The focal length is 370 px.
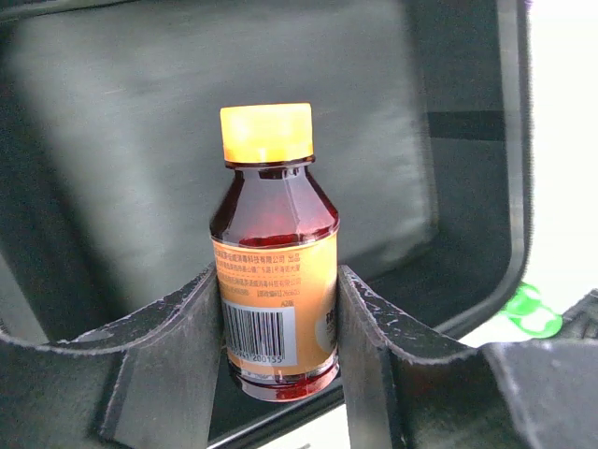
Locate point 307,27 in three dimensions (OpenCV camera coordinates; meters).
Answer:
(0.006, -0.122, 0.222)

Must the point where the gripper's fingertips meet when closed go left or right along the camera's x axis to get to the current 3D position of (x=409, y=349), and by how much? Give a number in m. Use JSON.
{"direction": "right", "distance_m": 0.026}

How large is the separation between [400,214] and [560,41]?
201 mm

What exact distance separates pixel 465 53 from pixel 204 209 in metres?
0.181

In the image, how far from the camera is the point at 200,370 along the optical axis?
0.102 m

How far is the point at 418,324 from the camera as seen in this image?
0.086 meters

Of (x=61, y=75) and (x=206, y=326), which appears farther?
(x=61, y=75)

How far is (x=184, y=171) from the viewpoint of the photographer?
0.214m

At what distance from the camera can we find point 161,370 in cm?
7.3

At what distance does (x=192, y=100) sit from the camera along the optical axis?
0.684 ft

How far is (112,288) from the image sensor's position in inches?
8.25

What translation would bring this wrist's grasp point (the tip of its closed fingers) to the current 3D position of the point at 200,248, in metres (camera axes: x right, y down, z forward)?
(-0.055, -0.004, 0.078)

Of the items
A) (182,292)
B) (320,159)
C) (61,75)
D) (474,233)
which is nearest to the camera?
(182,292)

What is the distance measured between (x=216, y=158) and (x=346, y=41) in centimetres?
11.3

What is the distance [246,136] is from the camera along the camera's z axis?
0.105 metres

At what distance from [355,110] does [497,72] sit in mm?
85

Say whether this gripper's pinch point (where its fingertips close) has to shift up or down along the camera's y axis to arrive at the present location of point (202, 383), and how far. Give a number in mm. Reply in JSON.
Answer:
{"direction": "down", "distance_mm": 27}

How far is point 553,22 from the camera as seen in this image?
29.1 cm

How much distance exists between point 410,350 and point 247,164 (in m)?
0.068

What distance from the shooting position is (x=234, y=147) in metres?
0.108

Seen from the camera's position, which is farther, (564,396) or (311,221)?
(311,221)

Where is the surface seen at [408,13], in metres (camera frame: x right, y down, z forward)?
(0.072, -0.138, 0.235)

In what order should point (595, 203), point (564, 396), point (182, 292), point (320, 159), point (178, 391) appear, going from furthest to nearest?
1. point (595, 203)
2. point (320, 159)
3. point (182, 292)
4. point (178, 391)
5. point (564, 396)

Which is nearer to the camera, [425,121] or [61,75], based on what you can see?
[61,75]

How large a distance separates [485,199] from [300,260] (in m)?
0.188

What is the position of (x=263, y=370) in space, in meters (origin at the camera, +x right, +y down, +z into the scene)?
(-0.011, 0.047, 0.119)

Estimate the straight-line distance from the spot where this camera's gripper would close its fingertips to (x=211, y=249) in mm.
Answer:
95
